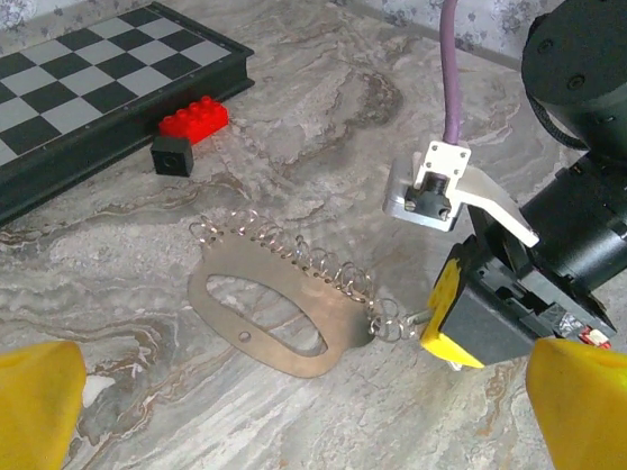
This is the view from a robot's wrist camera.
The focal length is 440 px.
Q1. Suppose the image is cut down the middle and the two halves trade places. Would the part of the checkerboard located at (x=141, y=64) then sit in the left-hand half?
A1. no

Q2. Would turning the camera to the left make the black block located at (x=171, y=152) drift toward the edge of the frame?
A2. no

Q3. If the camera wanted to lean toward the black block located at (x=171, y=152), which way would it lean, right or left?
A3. left

